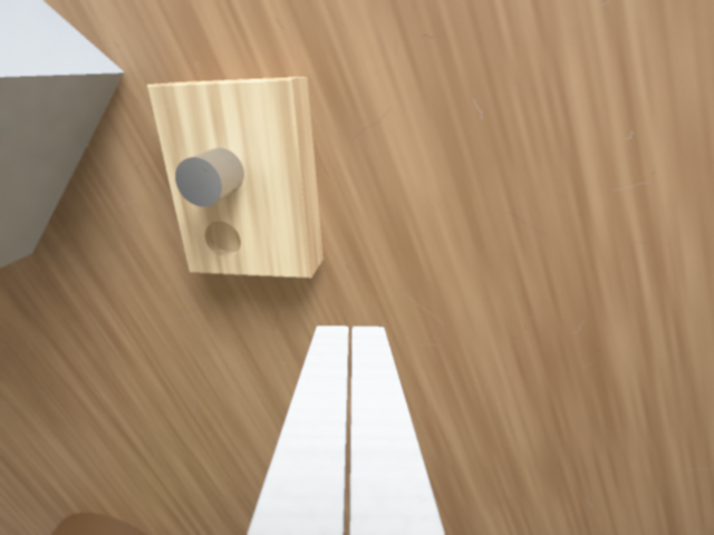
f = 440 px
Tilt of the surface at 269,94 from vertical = 90°
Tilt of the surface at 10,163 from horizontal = 90°
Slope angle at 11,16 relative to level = 90°
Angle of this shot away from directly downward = 27°
